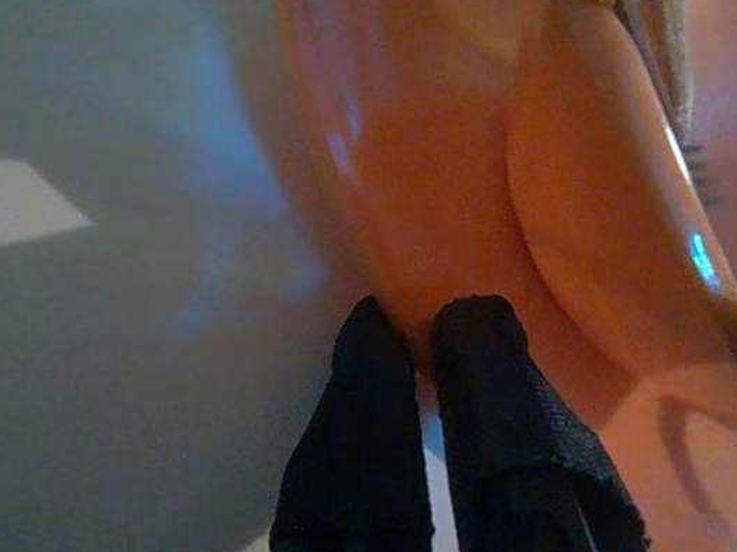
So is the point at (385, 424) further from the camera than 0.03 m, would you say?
yes
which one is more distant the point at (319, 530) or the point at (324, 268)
the point at (324, 268)
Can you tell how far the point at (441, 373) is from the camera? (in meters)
0.080 m
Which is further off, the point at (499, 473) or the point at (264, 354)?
the point at (264, 354)
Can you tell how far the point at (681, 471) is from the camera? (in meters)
0.119 m
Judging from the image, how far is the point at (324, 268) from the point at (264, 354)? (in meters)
0.018 m
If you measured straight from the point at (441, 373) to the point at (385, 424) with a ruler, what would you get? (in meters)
0.015 m
